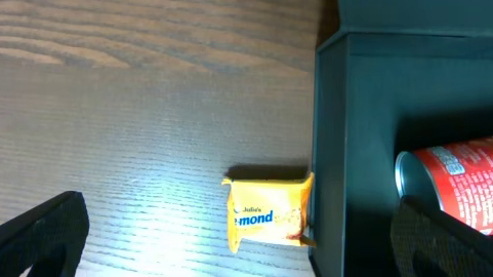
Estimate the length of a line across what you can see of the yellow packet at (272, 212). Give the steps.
Physical span ≈ 6.2 cm
Edge pixels: (227, 215), (305, 210)
Span in the image = √((305 − 227)² + (215 − 210)²) = 78 px
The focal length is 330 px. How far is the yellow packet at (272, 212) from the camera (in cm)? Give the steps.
Distance from the camera = focal length × physical span / span in the image = 330 × 6.2 / 78 = 26.2 cm
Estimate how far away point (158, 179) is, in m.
0.292
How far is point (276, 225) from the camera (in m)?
0.259
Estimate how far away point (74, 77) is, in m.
0.296
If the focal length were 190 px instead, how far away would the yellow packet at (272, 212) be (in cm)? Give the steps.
Distance from the camera = focal length × physical span / span in the image = 190 × 6.2 / 78 = 15.1 cm
